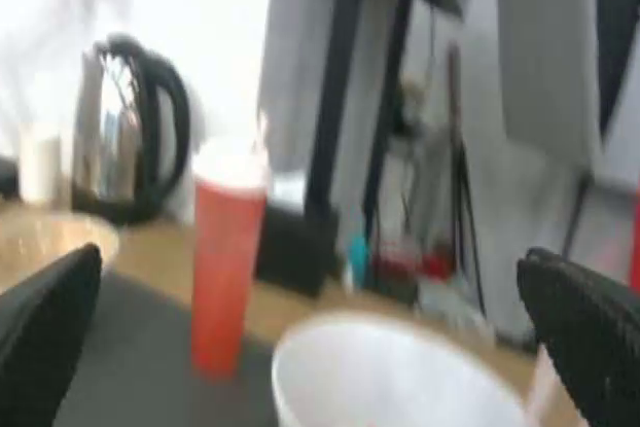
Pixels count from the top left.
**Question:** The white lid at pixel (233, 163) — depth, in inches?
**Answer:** The depth is 20.2 inches.

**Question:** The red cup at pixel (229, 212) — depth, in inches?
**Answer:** The depth is 19.9 inches.

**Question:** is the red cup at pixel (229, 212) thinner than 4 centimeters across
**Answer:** no

